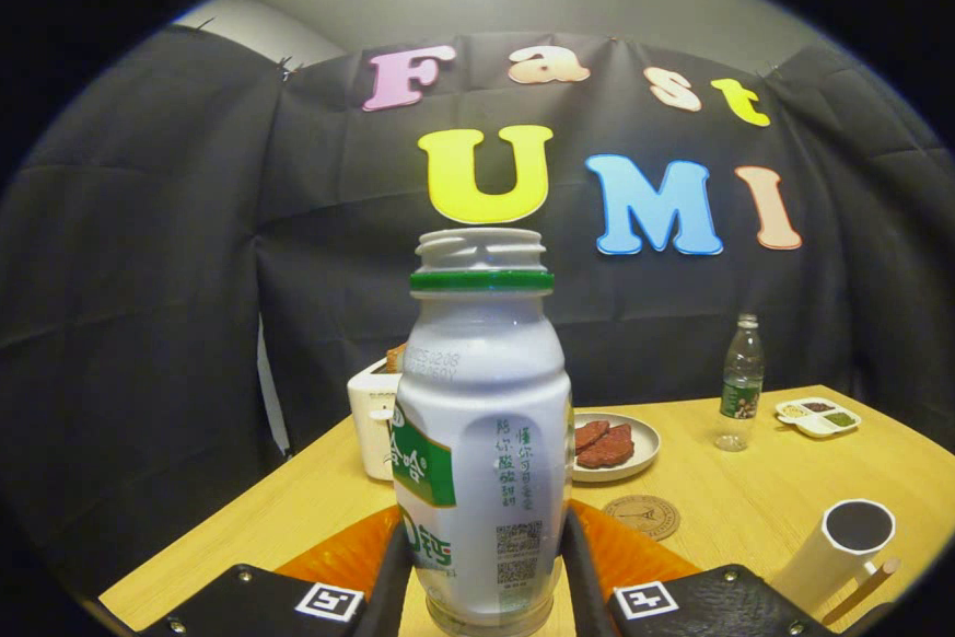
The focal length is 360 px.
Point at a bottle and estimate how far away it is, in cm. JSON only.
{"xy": [482, 447], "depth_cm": 8.5}
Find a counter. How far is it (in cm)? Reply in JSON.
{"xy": [746, 504], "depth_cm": 30.0}
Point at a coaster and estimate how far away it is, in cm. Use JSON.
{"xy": [641, 514], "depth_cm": 32.7}
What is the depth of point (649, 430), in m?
0.502
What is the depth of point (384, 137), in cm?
66.0
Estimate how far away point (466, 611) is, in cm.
10.2
